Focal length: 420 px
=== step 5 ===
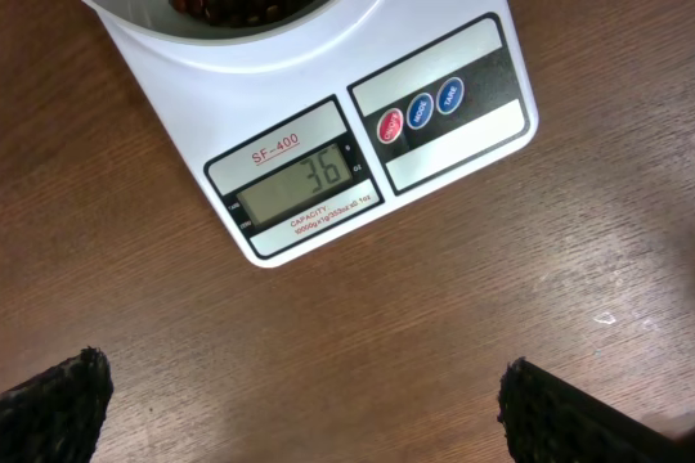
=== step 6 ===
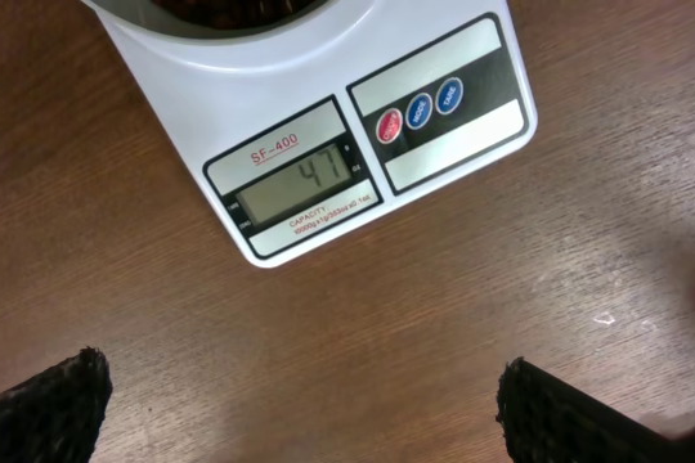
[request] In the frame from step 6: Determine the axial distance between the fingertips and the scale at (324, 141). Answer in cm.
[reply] 12 cm
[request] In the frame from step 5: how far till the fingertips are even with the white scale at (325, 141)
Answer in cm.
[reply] 12 cm
